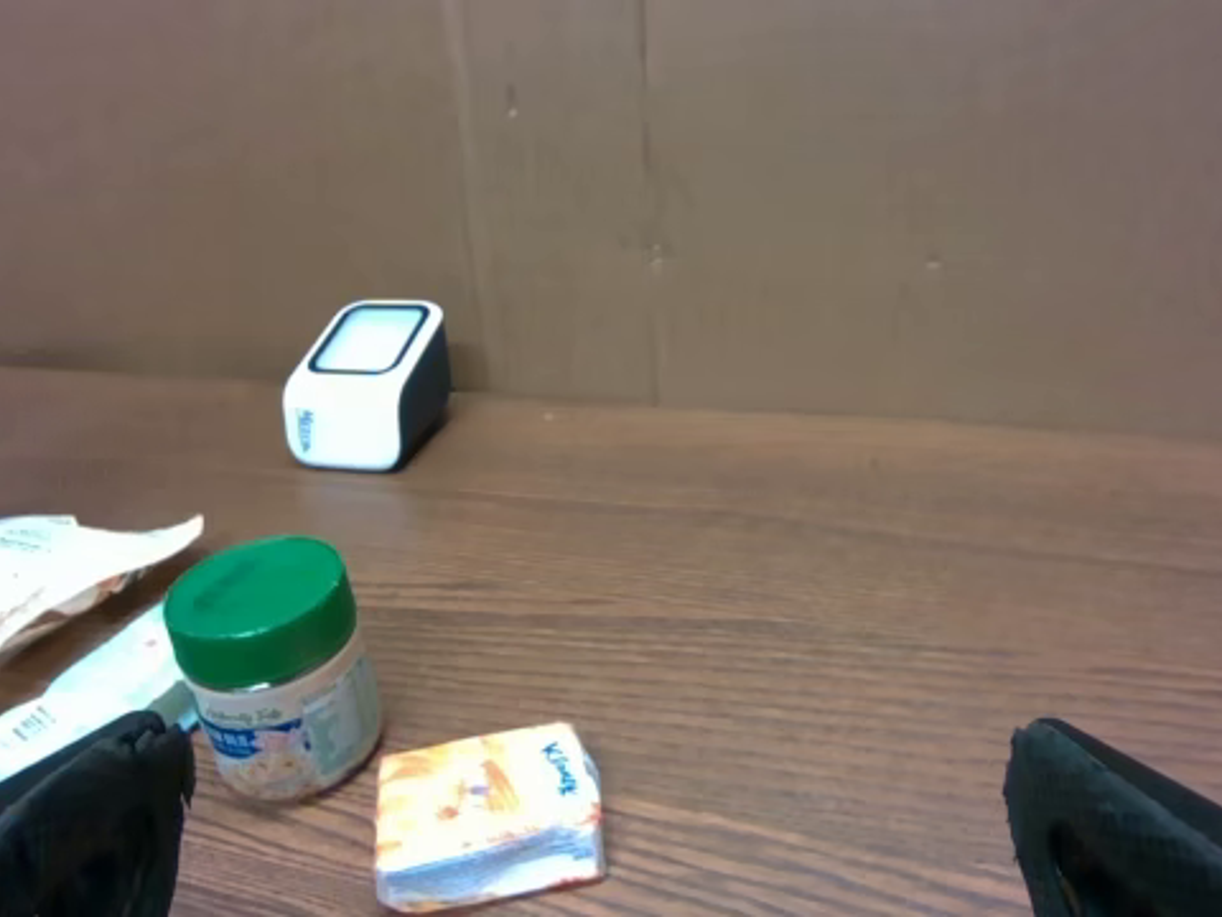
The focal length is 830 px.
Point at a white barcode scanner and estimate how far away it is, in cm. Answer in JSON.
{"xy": [370, 383], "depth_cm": 55.8}
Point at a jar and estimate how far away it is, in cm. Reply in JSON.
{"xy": [268, 638], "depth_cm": 28.8}
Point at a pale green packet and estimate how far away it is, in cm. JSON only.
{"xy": [126, 678], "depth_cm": 35.6}
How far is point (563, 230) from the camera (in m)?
0.620
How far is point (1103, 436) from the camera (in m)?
0.560
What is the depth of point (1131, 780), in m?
0.076
